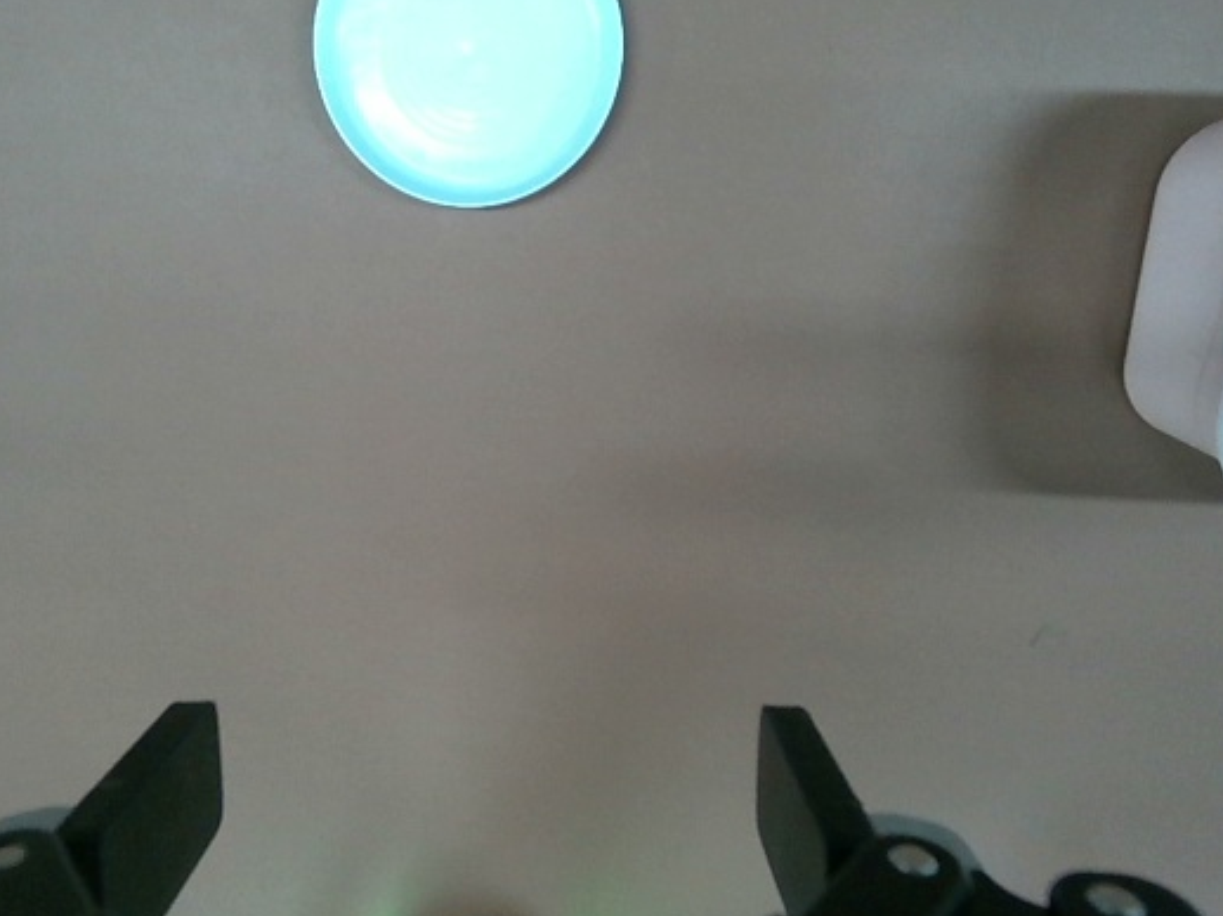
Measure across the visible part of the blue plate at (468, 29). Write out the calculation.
Real span ≈ 18.4 cm
Edges: (315, 43), (622, 43)
Apparent span = 622 - 315 = 307 px
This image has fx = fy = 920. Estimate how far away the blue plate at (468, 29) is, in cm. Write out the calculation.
Depth = focal length × real span / apparent span = 920 × 18.4 / 307 = 55.1 cm
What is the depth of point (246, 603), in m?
0.644
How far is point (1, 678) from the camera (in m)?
0.662
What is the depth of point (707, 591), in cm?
63.2
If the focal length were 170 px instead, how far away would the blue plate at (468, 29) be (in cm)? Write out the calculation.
Depth = focal length × real span / apparent span = 170 × 18.4 / 307 = 10.2 cm
